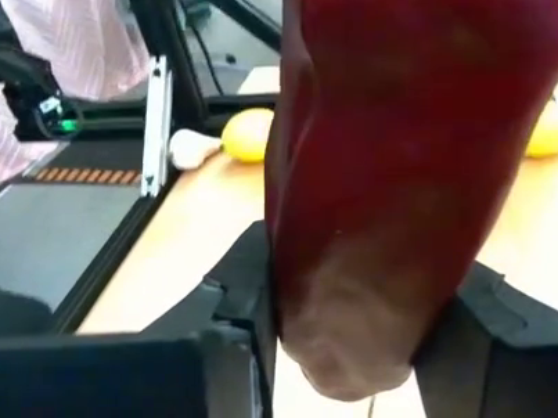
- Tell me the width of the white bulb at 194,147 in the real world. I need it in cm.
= 4.5
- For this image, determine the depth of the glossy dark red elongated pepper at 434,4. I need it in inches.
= 2.0
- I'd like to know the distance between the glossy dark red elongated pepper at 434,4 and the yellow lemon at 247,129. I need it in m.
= 0.424
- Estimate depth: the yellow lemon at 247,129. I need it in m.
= 0.468
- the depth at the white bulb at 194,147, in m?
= 0.490
